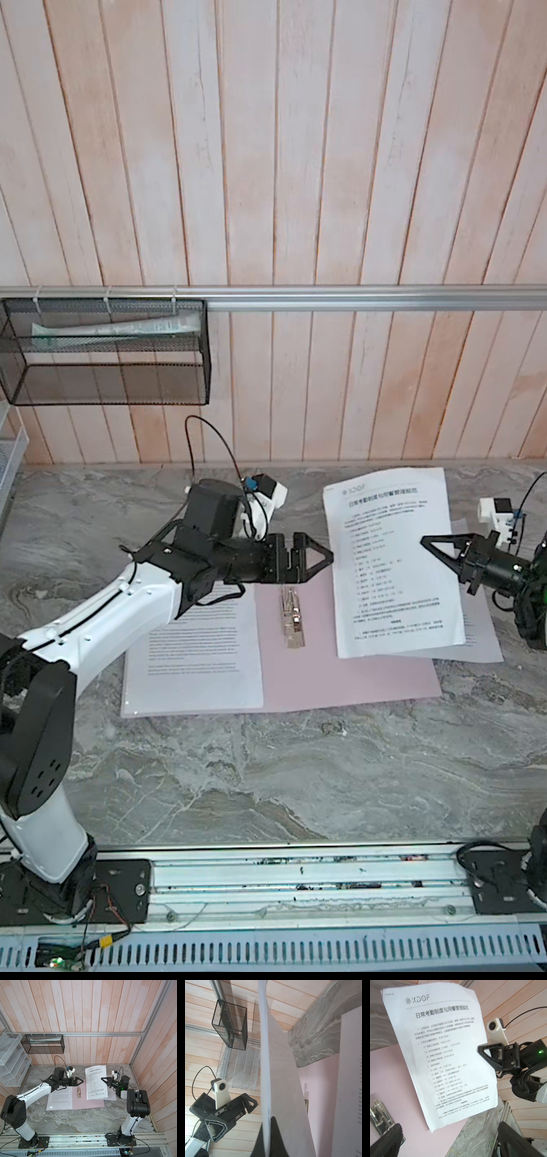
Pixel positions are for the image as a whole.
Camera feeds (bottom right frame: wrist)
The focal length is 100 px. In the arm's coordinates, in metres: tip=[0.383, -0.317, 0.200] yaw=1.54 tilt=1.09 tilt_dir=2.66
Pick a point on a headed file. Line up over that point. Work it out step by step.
Headed file: at (442, 1053)
Where the gripper would land: (396, 1126)
Gap right in the image ≈ 0.036 m
Gap up in the image ≈ 0.132 m
Image right, in the arm's axes = (cos(yaw), sin(yaw)) = (cos(1.54), sin(1.54)) = (0.031, 1.000)
Image up, in the arm's axes = (-sin(yaw), cos(yaw)) = (-1.000, 0.031)
Move = gap right × image right + gap up × image up = 0.036 × (0.031, 1.000) + 0.132 × (-1.000, 0.031) = (-0.131, 0.040) m
New position = tip + move = (0.383, -0.317) + (-0.131, 0.040) = (0.252, -0.277) m
Distance to move = √((-0.131)² + 0.040²) = 0.137 m
Lined up before the move (within 0.02 m)? 0.137 ≥ 0.02, so no
